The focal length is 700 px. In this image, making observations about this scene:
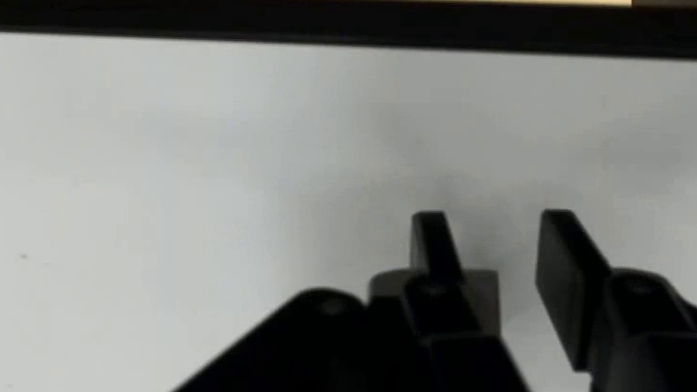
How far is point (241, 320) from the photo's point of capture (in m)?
0.20

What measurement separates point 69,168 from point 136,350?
0.06 m

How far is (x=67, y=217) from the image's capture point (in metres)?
0.22

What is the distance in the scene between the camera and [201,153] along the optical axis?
21.7 cm

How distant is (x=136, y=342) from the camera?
20.4 centimetres

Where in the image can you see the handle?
(487, 293)

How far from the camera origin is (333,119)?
0.704 ft

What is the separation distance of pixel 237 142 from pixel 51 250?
0.210ft

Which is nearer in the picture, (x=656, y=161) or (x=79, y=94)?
(x=656, y=161)

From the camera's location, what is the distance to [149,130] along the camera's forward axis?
22.1 cm

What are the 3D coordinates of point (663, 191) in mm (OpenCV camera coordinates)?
(91, -1, 199)

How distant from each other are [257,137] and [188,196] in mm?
27

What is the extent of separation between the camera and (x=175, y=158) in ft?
0.71

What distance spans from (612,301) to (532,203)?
0.256ft

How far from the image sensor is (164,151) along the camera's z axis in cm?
21.9

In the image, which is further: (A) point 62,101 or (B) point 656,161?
(A) point 62,101

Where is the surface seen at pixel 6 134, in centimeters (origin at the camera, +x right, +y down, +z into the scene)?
(-10.8, -2.0, 22.5)
